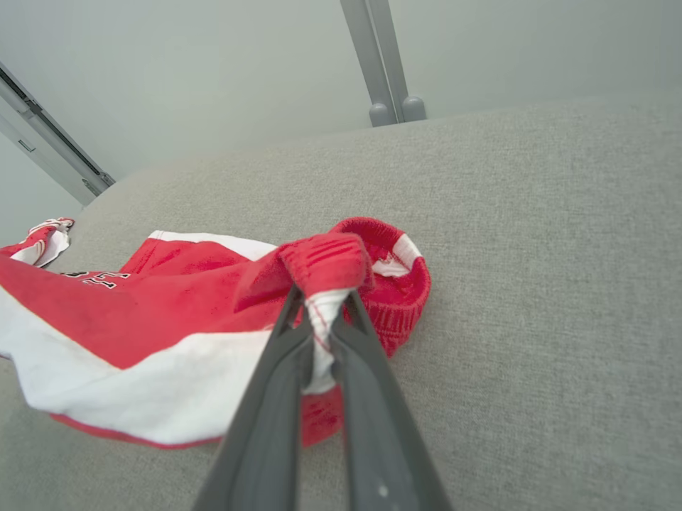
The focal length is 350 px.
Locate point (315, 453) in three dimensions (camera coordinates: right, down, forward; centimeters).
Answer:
(-1.4, 10.4, 18.1)

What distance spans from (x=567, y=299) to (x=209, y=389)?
181 millimetres

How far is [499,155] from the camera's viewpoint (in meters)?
0.287

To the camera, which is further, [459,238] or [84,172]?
[84,172]

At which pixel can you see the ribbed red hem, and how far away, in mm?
[329, 262], 101 mm

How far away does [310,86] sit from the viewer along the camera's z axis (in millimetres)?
709

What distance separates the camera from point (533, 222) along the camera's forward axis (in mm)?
230

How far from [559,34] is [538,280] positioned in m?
0.520

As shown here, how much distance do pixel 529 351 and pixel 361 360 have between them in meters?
0.142

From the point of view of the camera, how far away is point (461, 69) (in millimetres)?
609

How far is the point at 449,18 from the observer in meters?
0.552

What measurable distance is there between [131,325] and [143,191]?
0.407m

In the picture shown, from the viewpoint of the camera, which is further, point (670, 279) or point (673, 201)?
point (673, 201)

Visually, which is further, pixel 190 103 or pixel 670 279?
pixel 190 103

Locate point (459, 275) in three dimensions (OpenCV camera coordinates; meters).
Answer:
(0.072, 0.012, 0.220)

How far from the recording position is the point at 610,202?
223 millimetres

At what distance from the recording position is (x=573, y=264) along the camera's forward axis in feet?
0.665

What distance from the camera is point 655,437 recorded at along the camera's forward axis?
0.146m
